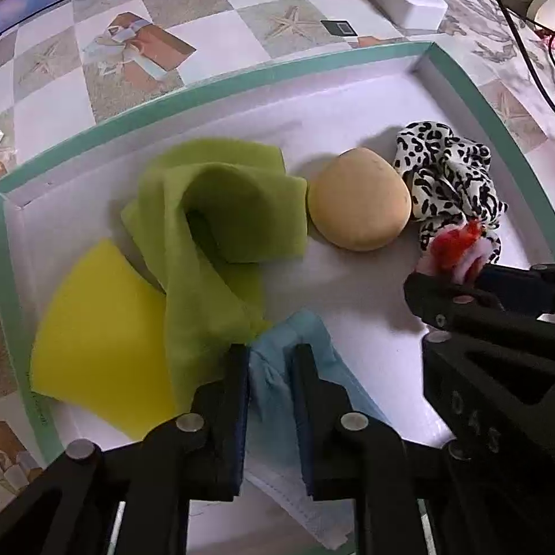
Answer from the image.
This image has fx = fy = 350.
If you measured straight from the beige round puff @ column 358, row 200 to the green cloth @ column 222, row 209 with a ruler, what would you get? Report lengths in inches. Looks like 2.5 inches.
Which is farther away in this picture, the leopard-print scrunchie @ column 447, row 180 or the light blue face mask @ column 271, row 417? The leopard-print scrunchie lies farther out.
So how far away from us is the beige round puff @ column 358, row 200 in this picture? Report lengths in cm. Depth: 15.9 centimetres.
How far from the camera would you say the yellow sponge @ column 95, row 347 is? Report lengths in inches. 5.0 inches or so.
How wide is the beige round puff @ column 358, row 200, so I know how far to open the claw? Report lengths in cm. 4.9 centimetres or so.
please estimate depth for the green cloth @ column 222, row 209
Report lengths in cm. It's 13.9 centimetres away.
